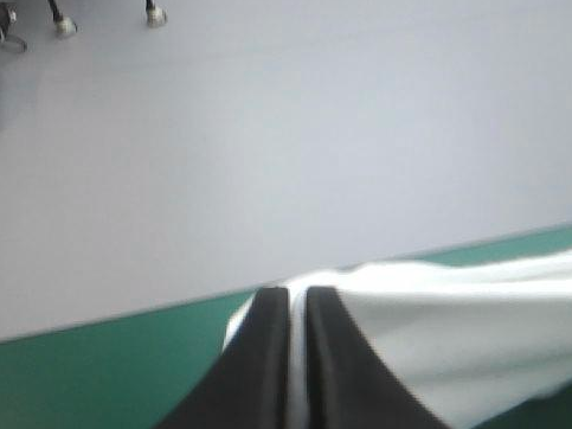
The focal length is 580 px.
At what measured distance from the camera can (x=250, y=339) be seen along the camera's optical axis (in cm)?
9.5

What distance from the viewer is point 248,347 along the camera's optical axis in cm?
9.3

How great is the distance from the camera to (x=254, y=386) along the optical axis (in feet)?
0.27

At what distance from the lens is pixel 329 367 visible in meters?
0.09

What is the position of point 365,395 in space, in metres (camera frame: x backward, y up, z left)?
(-0.080, -0.024, -0.011)

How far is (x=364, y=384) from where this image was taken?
0.08 m

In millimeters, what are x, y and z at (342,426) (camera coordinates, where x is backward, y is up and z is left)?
(-72, -25, -7)

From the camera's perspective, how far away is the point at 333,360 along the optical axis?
0.09 m

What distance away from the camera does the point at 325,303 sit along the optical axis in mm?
107

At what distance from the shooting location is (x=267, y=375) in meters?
0.09

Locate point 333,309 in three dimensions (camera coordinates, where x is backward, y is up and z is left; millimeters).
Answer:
(-105, -17, -8)

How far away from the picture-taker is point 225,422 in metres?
0.07
